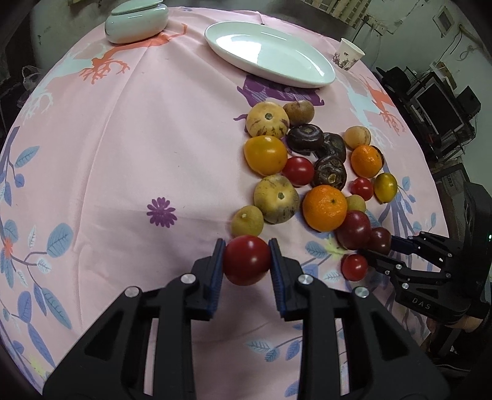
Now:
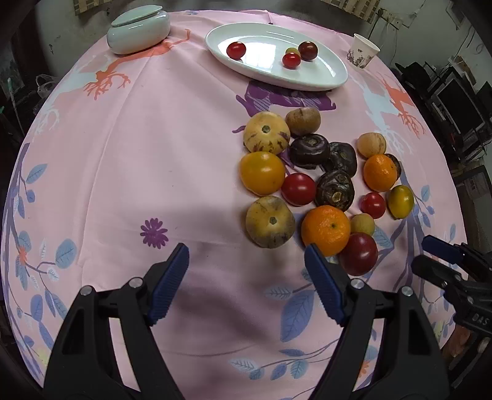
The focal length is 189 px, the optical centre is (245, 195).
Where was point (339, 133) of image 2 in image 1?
[328, 126]
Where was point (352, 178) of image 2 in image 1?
[344, 164]
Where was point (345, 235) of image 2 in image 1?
[344, 210]
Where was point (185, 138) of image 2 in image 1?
[189, 122]
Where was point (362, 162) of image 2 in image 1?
[349, 152]
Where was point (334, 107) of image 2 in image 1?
[322, 103]
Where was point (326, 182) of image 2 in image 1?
[322, 165]
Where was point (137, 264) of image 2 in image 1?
[144, 247]
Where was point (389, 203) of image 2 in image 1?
[375, 189]
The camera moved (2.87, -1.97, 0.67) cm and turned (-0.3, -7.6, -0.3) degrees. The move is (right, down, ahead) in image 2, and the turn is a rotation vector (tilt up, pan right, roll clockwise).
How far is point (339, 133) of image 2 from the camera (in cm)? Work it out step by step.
Match in image 1: (328, 126)
Lens distortion: too large to triangulate
Estimated depth ≈ 22.6 cm
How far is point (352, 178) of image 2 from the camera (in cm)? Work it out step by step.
Match in image 1: (344, 164)
Lens distortion: too large to triangulate
Estimated depth ≈ 20.2 cm
